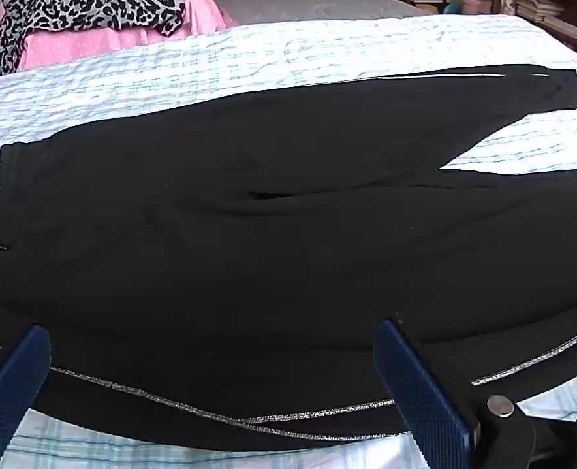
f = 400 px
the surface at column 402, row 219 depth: 11.6 inches
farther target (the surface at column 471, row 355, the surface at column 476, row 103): The surface at column 476, row 103
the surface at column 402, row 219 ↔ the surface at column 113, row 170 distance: 10.5 inches
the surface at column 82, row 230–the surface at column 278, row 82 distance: 15.6 inches
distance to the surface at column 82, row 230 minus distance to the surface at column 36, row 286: 2.0 inches
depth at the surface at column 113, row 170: 14.1 inches
